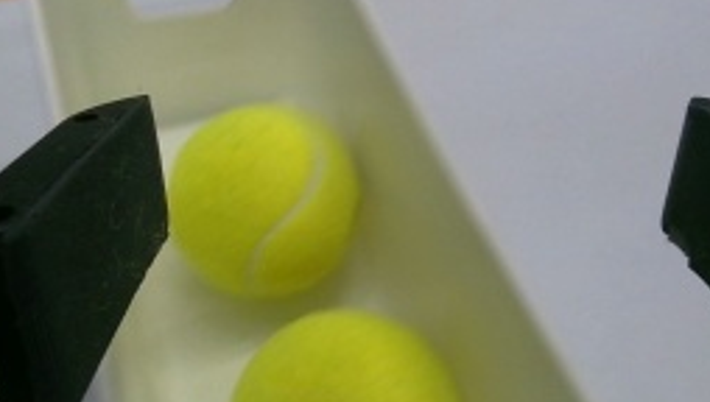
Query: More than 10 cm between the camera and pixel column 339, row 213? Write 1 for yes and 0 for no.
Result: 1
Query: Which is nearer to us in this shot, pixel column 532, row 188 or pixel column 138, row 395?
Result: Pixel column 138, row 395
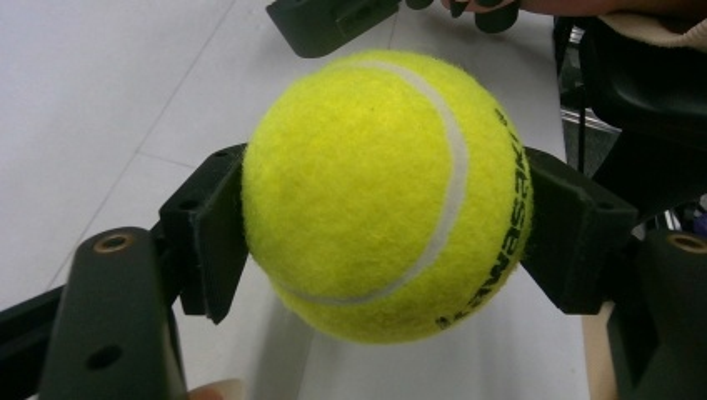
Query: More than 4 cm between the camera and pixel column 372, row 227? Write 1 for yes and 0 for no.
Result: 1
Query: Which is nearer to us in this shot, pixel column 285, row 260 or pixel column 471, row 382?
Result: Pixel column 285, row 260
